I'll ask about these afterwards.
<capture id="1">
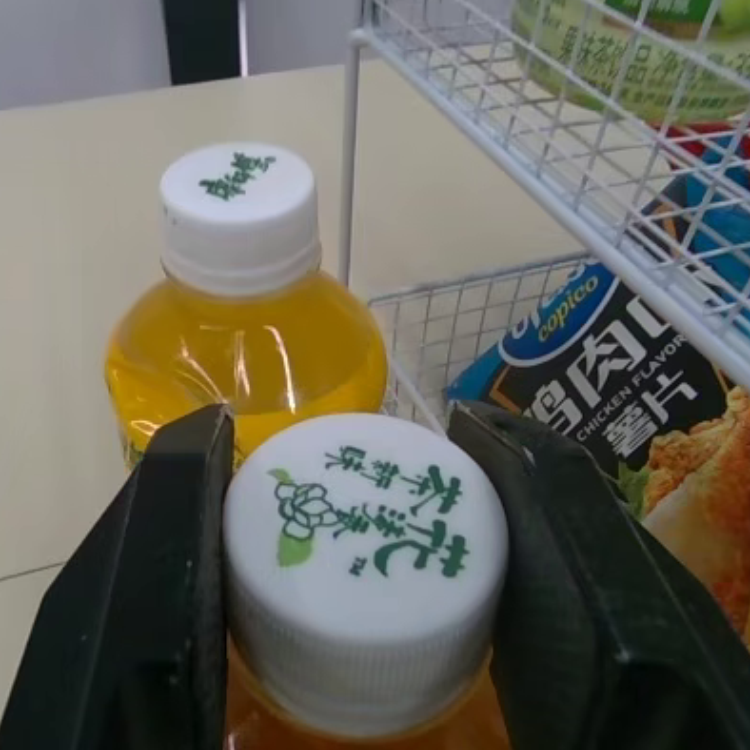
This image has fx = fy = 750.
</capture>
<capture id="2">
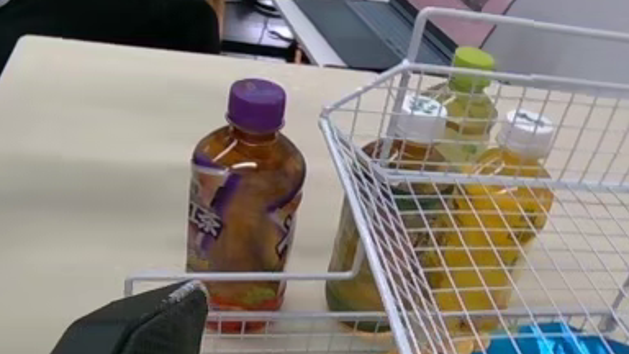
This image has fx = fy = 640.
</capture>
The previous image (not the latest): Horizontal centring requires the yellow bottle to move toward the right.
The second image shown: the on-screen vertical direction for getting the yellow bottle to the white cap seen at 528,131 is up
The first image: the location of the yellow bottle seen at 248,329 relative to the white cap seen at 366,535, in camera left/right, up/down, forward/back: 1.5 centimetres to the left, 2.3 centimetres up and 6.8 centimetres forward
